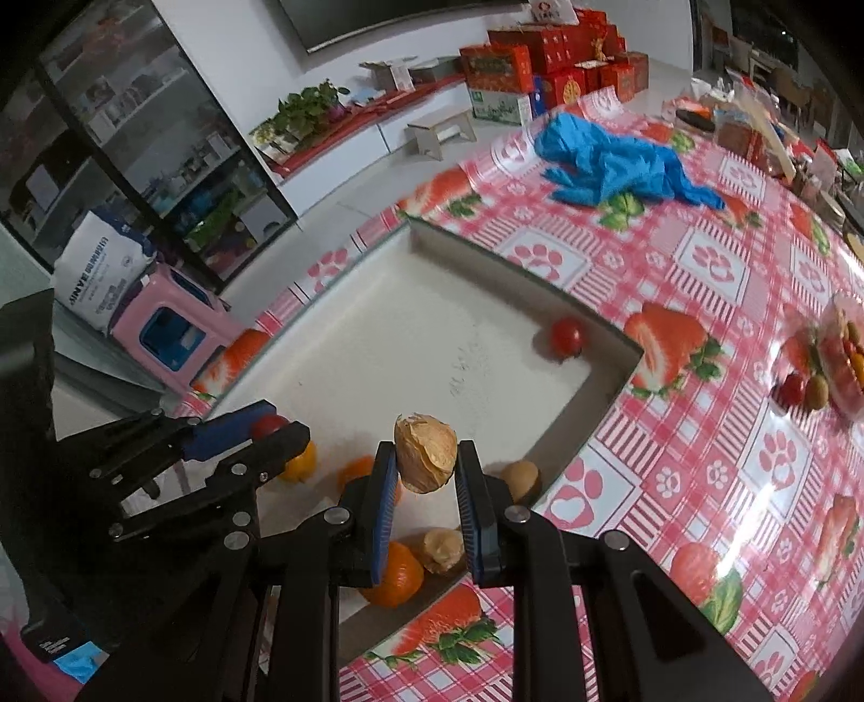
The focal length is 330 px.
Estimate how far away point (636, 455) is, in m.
0.166
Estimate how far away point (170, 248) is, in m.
0.990
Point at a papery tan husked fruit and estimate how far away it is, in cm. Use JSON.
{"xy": [424, 439], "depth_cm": 10.8}
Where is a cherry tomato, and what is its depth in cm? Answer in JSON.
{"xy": [565, 337], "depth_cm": 19.1}
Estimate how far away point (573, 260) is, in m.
0.240
